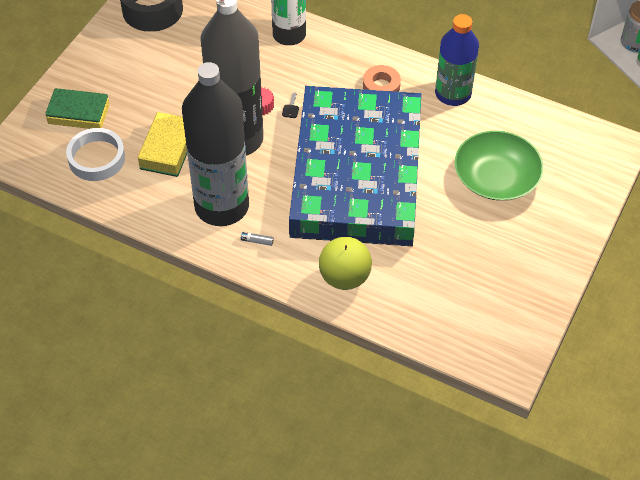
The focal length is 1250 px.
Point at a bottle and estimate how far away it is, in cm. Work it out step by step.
Pixel: (216, 149)
Opposite edges: (186, 146), (244, 142)
Size in the image = sqrt((244 - 186)^2 + (146 - 142)^2) = 58 px
Real size ≈ 8.5 cm
Depth = focal length * real size / size in the image = 1250 * 8.5 / 58 = 183.2 cm
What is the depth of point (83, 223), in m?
2.01
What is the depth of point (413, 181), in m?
1.97
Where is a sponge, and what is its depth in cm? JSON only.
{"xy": [164, 146], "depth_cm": 203.4}
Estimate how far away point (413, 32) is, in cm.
331.3
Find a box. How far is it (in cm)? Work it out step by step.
Pixel: (356, 166)
Opposite edges: (296, 161), (417, 169)
Size in the image = sqrt((417 - 296)^2 + (169 - 161)^2) = 121 px
Real size ≈ 19.4 cm
Depth = focal length * real size / size in the image = 1250 * 19.4 / 121 = 200.4 cm
